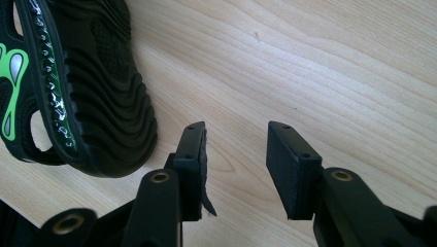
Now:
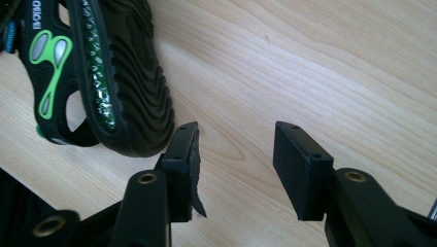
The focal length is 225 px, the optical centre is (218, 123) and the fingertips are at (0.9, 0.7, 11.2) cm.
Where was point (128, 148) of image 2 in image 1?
[95, 171]
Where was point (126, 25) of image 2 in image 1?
[90, 32]
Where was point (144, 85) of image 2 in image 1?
[113, 99]
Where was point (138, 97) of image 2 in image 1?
[104, 114]
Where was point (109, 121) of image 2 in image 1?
[71, 144]
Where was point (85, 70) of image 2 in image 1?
[41, 88]
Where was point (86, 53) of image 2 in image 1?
[41, 68]
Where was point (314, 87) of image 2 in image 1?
[310, 88]
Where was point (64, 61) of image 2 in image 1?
[21, 77]
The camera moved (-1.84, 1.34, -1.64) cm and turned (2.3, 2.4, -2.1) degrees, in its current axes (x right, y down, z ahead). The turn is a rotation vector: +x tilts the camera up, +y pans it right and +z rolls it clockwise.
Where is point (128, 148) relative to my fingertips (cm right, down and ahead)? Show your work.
Match in image 1: (95, 171)
Lens distortion: small
Without the rotation = (95, 171) rotated by (-2.3, -2.4, 2.1) degrees = (79, 177)
Parallax in x = 79 - 128 = -49 px
Pixels from centre = 79 - 218 = -139 px
Depth = (focal length × move right - pixels from centre × move ahead) / parallax = (225 × (-1.84) - (-139) × (-1.64)) / (-49) = (-414 - 227.96) / (-49) = -641.96 / (-49) = 13.1 cm
Right of the camera = (x - centre x) × depth / focal length = (128 - 218) × 13.1 / 225 = -5.2 cm
Down from the camera = (y - centre y) × depth / focal length = (148 - 123) × 13.1 / 225 = 1.5 cm
Offset = (right, down, depth) - fingertips = (-5.2, 1.5, 13.1) - (0.9, 0.7, 11.2) = (-6.1, 0.8, 1.9) cm
Would the fingertips close on that exact spot? no
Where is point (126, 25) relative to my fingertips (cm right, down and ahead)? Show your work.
Match in image 1: (90, 32)
Lens distortion: small
Without the rotation = (90, 32) rotated by (-2.3, -2.4, 2.1) degrees = (83, 35)
Parallax in x = 83 - 126 = -43 px
Pixels from centre = 83 - 218 = -135 px
Depth = (focal length × move right - pixels from centre × move ahead) / parallax = (225 × (-1.84) - (-135) × (-1.64)) / (-43) = (-414 - 221.4) / (-43) = -635.4 / (-43) = 14.8 cm
Right of the camera = (x - centre x) × depth / focal length = (126 - 218) × 14.8 / 225 = -6.1 cm
Down from the camera = (y - centre y) × depth / focal length = (25 - 123) × 14.8 / 225 = -6.4 cm
Offset = (right, down, depth) - fingertips = (-6.1, -6.4, 14.8) - (0.9, 0.7, 11.2) = (-7.0, -7.1, 3.6) cm
Would the fingertips close on that exact spot? no
